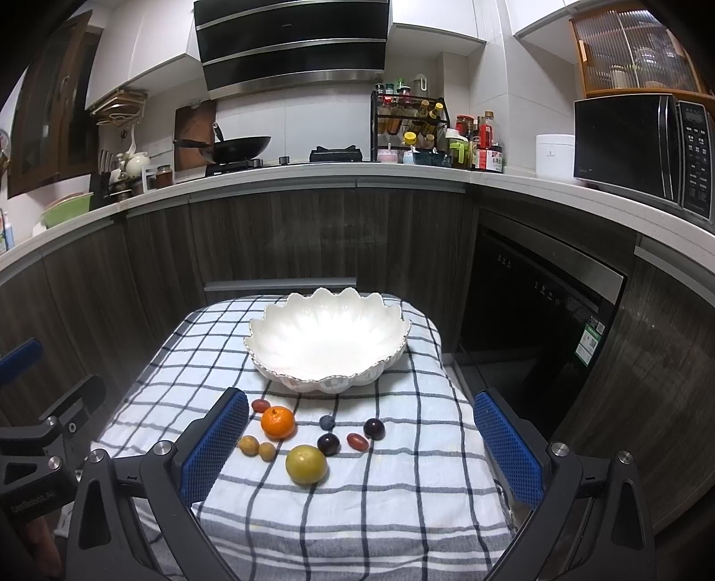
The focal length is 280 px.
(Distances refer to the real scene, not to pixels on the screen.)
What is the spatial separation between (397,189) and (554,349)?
2.093ft

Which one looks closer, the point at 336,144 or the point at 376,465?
the point at 376,465

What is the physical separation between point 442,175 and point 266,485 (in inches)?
34.41

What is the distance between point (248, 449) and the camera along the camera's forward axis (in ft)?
0.955

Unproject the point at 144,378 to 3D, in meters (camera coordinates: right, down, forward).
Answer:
(-0.412, 0.135, 0.390)

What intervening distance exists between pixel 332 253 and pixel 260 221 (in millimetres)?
265

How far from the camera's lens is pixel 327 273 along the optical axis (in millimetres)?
935

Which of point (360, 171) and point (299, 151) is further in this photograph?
point (299, 151)

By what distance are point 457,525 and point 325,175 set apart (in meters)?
0.858

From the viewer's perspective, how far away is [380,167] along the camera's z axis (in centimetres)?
75.2

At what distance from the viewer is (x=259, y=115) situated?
1092 mm

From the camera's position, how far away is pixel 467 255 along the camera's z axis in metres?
0.905

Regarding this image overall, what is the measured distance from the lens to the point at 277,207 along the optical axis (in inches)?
32.17

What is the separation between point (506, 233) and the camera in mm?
645

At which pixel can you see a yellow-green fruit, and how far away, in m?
(306, 464), 0.257 m

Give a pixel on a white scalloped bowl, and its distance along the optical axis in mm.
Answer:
(328, 342), 532 mm

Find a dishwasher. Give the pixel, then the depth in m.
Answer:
(536, 304), 0.536 m

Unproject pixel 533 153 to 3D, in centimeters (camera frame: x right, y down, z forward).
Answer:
(65.9, -58.6, 77.9)

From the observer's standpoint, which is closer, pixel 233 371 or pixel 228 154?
pixel 233 371

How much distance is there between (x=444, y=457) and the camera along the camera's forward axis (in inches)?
11.47
